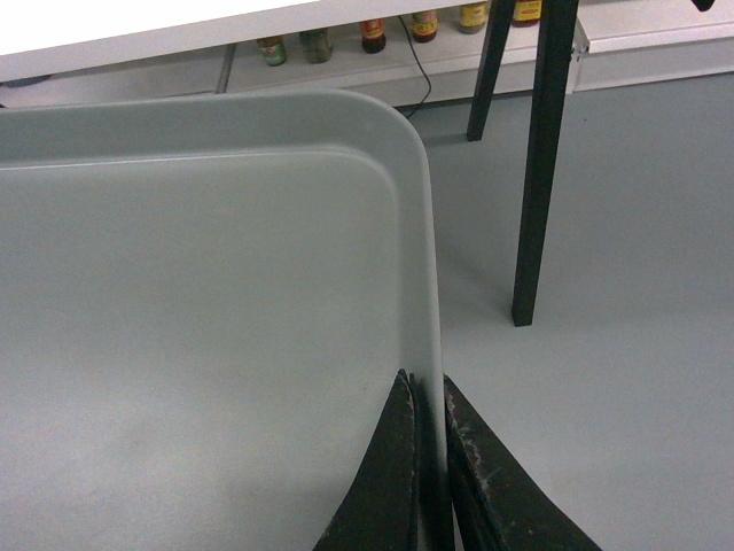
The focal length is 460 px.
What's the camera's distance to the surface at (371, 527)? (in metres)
roughly 0.061m
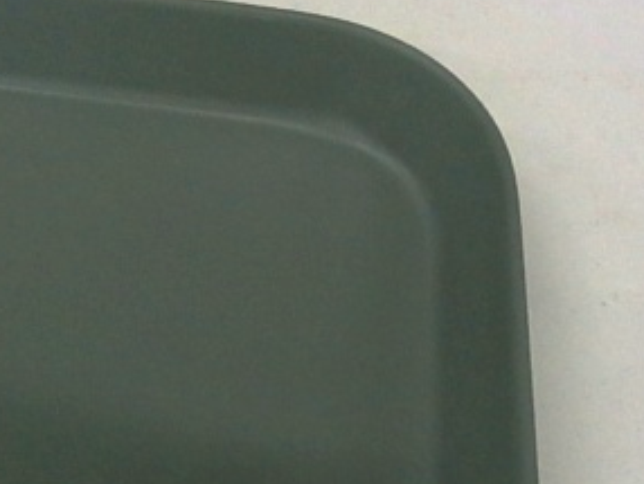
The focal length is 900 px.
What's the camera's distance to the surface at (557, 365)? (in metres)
roughly 0.136m
